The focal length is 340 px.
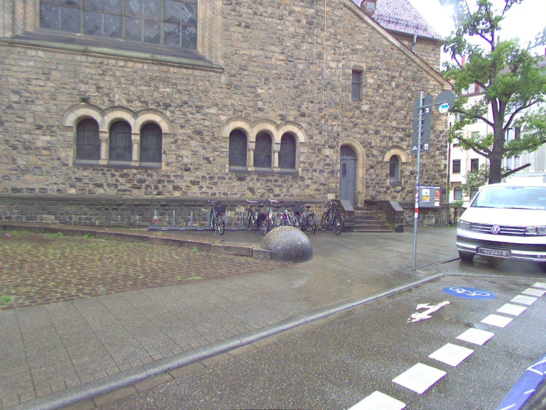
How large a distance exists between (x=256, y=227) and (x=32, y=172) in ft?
24.7

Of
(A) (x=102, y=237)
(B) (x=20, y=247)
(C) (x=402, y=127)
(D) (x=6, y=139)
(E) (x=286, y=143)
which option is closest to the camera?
(B) (x=20, y=247)

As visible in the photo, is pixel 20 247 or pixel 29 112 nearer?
pixel 20 247

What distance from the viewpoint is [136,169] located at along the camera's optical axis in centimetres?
1188

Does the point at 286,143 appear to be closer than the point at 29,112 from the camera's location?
No

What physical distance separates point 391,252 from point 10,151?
39.2 ft

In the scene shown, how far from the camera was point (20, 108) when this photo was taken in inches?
423

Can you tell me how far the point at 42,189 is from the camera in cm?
1101

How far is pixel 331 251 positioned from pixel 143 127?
8.14m

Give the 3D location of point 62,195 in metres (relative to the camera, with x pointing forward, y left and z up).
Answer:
(11.10, 6.96, 0.29)

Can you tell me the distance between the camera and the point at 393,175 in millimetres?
18013

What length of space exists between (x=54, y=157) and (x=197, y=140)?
4.70m

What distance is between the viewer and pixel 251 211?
12.2 meters

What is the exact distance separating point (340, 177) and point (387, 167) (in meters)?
2.39

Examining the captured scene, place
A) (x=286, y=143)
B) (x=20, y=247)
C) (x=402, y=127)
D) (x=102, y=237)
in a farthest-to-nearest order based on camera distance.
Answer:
(x=402, y=127)
(x=286, y=143)
(x=102, y=237)
(x=20, y=247)

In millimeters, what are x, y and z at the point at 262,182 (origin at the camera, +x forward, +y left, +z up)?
(13227, 414, 860)

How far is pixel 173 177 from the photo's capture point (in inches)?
481

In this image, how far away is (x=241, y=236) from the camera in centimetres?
1084

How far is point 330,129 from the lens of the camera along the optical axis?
553 inches

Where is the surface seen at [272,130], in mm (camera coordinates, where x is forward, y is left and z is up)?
(13308, 7, 2829)

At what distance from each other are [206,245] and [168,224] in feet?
14.6

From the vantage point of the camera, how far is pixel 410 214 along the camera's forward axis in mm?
16396

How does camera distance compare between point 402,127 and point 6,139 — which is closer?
point 6,139
